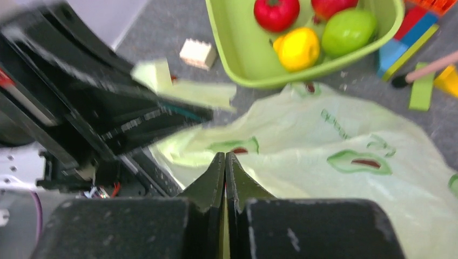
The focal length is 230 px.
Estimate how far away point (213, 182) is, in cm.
9.4
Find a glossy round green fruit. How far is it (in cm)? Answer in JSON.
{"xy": [350, 29], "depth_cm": 34.4}
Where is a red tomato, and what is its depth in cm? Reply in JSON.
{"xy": [275, 12], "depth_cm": 40.5}
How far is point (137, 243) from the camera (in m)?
0.030
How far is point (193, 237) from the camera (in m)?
0.041
